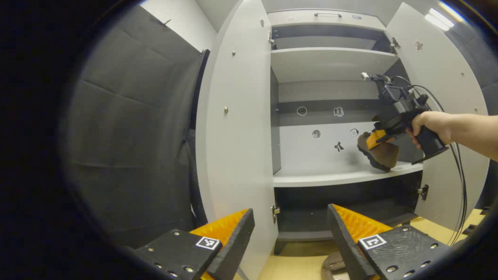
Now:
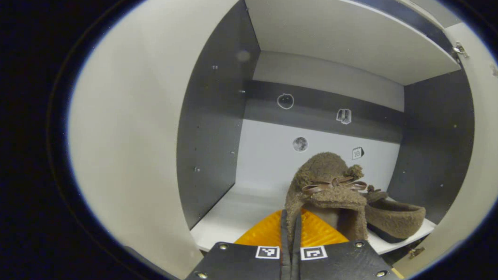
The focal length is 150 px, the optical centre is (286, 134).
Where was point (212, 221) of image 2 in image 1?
hidden
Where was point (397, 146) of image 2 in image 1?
hidden
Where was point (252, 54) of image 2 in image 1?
hidden
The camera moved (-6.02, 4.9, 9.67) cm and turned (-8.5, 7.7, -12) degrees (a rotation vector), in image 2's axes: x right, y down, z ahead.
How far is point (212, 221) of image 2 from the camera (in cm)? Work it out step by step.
Same point in image 1: hidden, so can't triangulate
Estimated depth ~ 21.6 cm
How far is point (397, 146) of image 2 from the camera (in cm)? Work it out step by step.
Same point in image 1: hidden, so can't triangulate
Estimated depth ~ 41.3 cm
